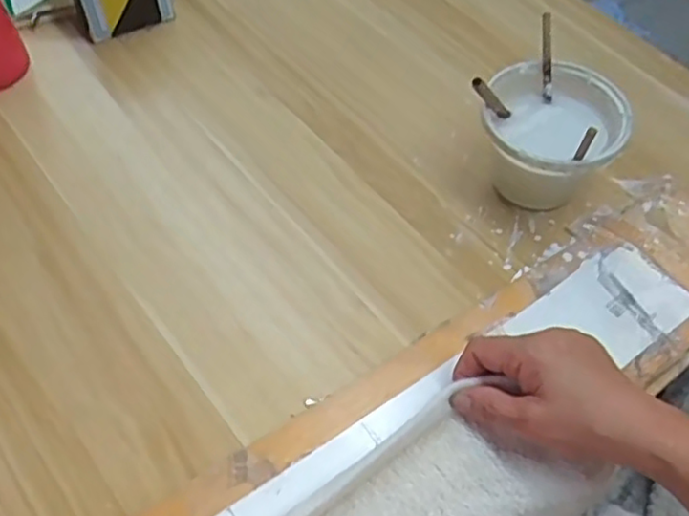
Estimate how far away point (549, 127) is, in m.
0.517
